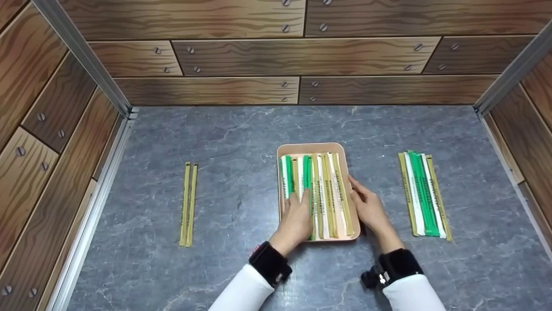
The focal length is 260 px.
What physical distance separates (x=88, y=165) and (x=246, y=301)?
619 millimetres

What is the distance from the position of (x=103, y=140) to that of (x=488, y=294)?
109.4 cm

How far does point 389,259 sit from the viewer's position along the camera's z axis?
0.522 meters

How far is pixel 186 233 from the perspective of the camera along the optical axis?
647 millimetres

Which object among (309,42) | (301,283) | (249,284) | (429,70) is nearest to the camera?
(249,284)

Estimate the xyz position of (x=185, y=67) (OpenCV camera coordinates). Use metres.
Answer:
(-0.266, -0.260, 0.759)

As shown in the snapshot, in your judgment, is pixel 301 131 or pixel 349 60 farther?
pixel 301 131

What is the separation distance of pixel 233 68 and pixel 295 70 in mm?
181

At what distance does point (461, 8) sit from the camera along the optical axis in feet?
2.033

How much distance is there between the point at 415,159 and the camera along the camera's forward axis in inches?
29.58

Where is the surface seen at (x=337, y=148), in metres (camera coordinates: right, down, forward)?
(0.173, -0.020, 0.737)

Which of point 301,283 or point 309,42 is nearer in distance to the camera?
point 301,283

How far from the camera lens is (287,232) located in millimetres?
525

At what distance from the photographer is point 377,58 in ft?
2.396

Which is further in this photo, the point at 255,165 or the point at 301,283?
the point at 255,165

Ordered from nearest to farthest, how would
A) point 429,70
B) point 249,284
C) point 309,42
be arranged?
point 249,284, point 309,42, point 429,70

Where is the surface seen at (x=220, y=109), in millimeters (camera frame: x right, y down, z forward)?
(-184, -152, 859)

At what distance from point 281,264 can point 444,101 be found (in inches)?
30.13

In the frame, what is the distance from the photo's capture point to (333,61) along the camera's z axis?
0.744 metres

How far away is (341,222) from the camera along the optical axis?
65.7 cm

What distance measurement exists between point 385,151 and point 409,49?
28.1 centimetres

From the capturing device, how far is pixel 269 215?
2.233 feet

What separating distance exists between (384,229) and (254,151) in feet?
1.314
